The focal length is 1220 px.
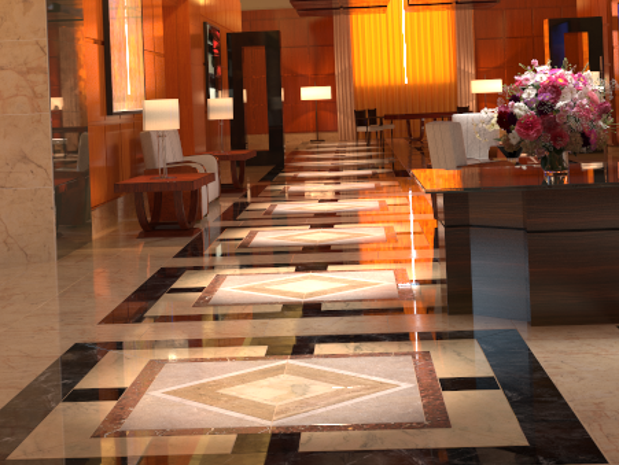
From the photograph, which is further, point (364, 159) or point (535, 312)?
point (364, 159)

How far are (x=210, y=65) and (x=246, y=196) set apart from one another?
575 centimetres

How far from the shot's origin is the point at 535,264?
20.9 ft

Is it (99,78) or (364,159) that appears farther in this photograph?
(364,159)

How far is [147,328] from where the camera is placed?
678 cm

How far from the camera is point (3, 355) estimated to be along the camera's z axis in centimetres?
620

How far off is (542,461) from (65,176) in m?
6.78

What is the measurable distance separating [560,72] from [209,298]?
259 centimetres

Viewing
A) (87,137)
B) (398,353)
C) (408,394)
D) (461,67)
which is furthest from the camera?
(461,67)

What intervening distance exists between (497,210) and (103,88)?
640cm

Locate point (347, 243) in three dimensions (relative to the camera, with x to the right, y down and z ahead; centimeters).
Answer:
(32, 9, 1024)

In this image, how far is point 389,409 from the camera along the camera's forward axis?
16.0ft

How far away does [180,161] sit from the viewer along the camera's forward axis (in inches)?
576

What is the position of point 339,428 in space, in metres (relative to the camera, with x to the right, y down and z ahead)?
(0.11, 0.72, 4.63)

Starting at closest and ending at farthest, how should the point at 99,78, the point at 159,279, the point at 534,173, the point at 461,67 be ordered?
the point at 534,173, the point at 159,279, the point at 99,78, the point at 461,67

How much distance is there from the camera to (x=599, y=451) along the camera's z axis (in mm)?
4218

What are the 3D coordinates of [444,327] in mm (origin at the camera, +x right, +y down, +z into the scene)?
(706, 491, 6486)

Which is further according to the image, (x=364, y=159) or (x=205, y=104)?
(x=364, y=159)

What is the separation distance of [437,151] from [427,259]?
7.66 ft

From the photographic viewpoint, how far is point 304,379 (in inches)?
214

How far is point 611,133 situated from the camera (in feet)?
79.4

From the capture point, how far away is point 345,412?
4.86m

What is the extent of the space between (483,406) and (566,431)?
1.49ft
